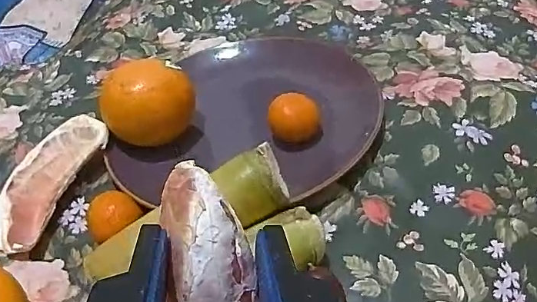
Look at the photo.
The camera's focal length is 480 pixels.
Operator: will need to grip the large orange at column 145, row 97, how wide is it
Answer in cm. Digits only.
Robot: 6.6
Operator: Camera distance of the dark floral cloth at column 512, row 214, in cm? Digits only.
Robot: 23.4
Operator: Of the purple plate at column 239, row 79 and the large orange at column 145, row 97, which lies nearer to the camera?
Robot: large orange
